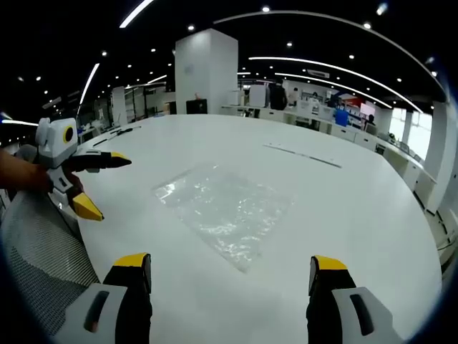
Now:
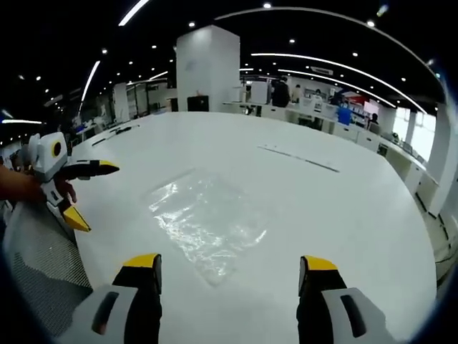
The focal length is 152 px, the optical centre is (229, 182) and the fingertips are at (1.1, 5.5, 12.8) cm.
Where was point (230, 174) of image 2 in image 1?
[240, 168]
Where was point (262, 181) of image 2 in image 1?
[273, 174]
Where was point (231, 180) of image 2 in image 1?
[242, 173]
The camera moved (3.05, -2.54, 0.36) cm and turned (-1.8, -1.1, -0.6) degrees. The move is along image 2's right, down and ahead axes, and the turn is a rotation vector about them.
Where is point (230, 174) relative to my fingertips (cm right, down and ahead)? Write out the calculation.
In image 1: (240, 168)
Lens distortion: small
Corrected for the turn = (240, 168) rotated by (1.8, 1.1, 0.6) degrees = (243, 163)
Shift in x = 243 - 230 = 13 px
Pixels from centre = 243 - 229 = 14 px
Depth = (focal length · move right - pixels from centre · move ahead) / shift = (152 · 3.05 - 14 · 0.36) / 13 = (463.6 - 5.04) / 13 = 458.56 / 13 = 35.3 cm
Right of the camera = (x - centre x) · depth / focal length = (230 - 229) · 35.3 / 152 = 0.2 cm
Down from the camera = (y - centre y) · depth / focal length = (174 - 182) · 35.3 / 152 = -1.9 cm
From the fingertips = (right, down, depth) - fingertips = (0.2, -1.9, 35.3) - (1.1, 5.5, 12.8) = (-0.9, -7.4, 22.5) cm
Would the fingertips close on that exact spot? no
